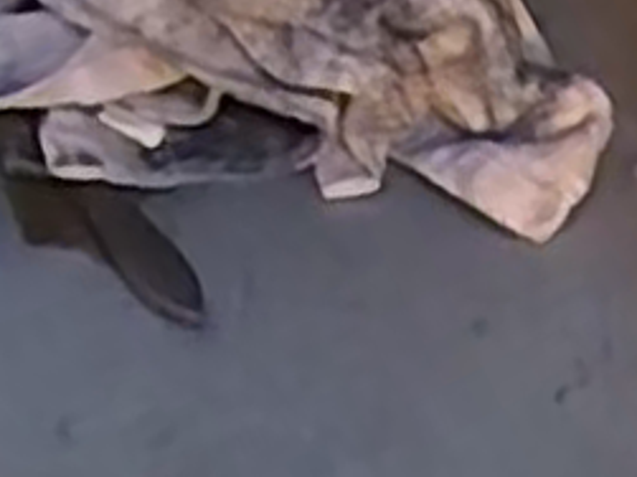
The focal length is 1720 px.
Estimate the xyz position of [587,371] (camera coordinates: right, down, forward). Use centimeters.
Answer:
(9.6, 4.8, 61.3)

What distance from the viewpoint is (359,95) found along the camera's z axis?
0.67 metres

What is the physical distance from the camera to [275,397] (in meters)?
0.61

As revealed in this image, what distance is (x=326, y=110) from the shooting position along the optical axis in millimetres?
671

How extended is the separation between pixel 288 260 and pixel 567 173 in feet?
0.36

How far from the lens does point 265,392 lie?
614mm

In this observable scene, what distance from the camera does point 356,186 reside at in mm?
674

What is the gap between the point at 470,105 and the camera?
68.0 cm

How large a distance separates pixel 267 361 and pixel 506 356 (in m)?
0.09

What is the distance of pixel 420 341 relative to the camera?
625 mm

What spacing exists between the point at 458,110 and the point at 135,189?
12.8cm

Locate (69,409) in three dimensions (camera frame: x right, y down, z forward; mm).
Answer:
(-84, 59, 615)

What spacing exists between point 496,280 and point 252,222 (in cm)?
9.7

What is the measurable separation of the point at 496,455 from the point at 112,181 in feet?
0.62

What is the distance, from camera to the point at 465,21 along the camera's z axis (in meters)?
0.65

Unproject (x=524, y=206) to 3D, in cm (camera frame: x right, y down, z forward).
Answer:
(7.8, -1.2, 65.4)

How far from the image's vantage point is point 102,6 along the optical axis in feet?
2.23
